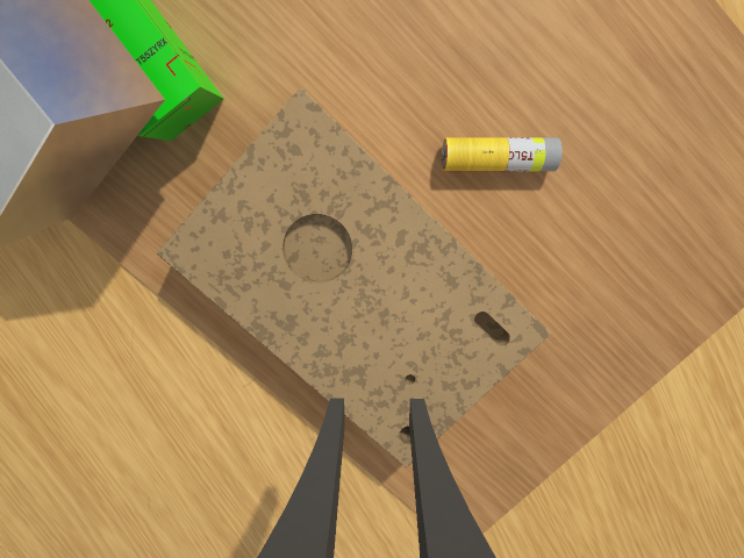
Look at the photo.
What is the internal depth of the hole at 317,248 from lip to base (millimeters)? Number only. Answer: 6
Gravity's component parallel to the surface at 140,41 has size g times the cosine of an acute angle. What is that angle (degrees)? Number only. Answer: 90
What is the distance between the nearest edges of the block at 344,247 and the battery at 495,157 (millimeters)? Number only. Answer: 18
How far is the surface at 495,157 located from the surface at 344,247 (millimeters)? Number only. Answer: 75
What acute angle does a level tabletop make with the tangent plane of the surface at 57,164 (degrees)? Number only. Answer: 90
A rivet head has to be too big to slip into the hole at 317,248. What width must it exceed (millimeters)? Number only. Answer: 29
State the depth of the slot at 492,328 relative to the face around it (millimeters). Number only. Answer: 9
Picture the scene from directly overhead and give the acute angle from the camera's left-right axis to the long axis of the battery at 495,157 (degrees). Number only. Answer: 0
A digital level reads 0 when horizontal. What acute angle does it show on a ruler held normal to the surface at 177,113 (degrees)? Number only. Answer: 1
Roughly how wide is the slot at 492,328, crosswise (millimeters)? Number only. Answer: 7
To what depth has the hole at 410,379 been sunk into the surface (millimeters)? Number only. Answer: 4
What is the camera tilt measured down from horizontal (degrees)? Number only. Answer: 77
